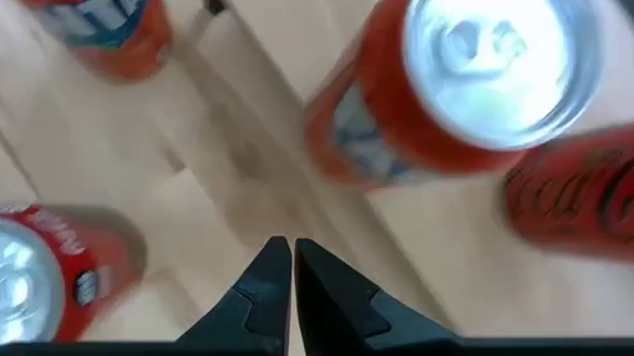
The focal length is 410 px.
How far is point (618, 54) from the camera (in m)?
0.241
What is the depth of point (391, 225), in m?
0.224
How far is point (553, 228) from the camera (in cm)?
19.3
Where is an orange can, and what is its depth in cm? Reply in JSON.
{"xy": [96, 5], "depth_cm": 16.4}
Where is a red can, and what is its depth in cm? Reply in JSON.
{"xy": [583, 186], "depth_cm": 17.0}
